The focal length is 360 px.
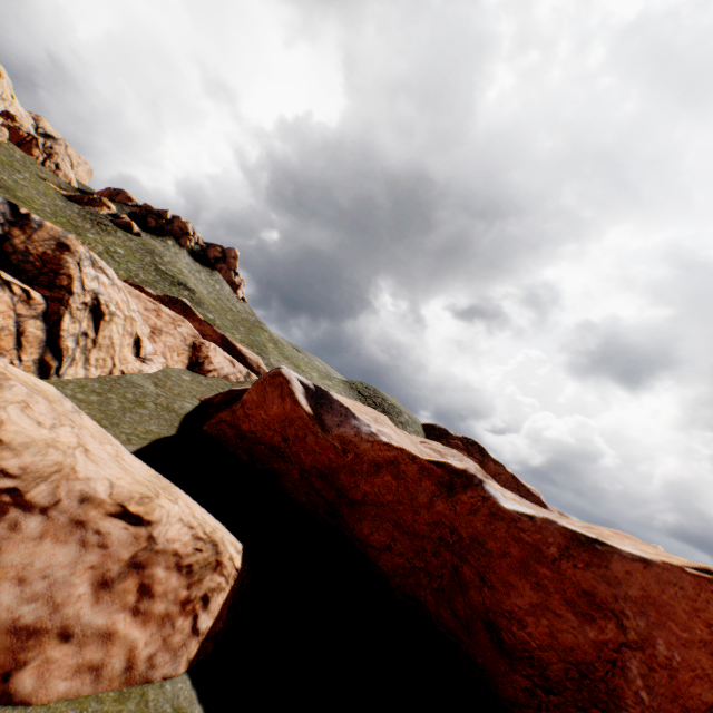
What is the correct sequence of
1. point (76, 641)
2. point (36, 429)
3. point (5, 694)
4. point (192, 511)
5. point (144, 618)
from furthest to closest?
point (192, 511) → point (36, 429) → point (144, 618) → point (76, 641) → point (5, 694)

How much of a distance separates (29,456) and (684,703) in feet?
64.7

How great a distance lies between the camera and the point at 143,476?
1076 centimetres

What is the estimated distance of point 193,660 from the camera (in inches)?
345

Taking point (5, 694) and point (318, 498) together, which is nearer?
point (5, 694)

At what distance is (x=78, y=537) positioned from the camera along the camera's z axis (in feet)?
26.7

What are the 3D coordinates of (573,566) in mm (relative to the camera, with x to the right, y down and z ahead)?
(7166, 6944, 11789)

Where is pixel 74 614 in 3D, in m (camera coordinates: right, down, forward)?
(-5.95, 5.43, 7.51)

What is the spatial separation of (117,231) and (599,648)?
65257 mm

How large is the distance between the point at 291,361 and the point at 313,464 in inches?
1511

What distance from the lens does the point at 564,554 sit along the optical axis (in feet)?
39.1

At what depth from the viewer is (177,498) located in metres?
11.1

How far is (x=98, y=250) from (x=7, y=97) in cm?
7004

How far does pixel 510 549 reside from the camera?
42.2 ft

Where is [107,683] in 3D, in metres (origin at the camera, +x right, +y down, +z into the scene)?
(-5.18, 6.81, 7.42)

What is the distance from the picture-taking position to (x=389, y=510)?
15.9 metres

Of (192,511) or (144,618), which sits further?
(192,511)

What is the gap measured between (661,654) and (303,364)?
174 feet

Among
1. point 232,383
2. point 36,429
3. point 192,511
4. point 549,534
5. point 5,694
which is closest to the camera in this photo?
point 5,694

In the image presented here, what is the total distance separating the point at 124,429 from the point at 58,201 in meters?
52.2

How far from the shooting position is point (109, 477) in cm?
934

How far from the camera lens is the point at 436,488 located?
1488 centimetres

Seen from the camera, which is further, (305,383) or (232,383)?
(232,383)
